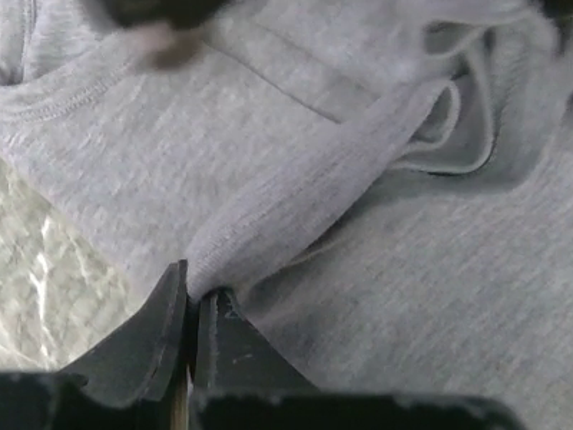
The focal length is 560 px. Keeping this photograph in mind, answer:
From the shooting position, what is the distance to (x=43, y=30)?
21.3cm

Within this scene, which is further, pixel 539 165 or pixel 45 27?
pixel 45 27

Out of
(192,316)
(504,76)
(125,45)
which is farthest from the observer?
(125,45)

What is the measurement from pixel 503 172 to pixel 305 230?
0.07m

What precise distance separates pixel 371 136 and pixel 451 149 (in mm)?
39

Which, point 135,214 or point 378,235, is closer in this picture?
point 378,235

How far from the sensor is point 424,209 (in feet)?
0.58

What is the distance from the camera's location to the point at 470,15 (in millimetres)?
143

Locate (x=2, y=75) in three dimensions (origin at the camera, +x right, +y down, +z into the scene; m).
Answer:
(-0.115, -0.057, 0.216)

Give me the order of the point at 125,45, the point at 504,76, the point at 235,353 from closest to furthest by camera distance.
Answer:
1. the point at 235,353
2. the point at 504,76
3. the point at 125,45

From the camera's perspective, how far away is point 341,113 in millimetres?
210

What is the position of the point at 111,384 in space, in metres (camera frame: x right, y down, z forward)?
(-0.024, 0.023, 0.073)

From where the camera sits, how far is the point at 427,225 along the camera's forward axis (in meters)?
0.18

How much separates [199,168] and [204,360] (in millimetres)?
131

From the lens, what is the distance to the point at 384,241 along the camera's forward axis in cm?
17.8

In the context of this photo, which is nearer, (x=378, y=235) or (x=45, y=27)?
(x=378, y=235)

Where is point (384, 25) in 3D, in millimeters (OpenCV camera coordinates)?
(35, -69, 207)

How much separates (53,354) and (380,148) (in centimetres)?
16.0

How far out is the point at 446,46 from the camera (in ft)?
0.51

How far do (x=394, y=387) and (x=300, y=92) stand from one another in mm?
110

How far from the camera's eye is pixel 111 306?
0.22 metres

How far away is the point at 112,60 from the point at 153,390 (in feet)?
0.55

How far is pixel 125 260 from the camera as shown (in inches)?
8.46
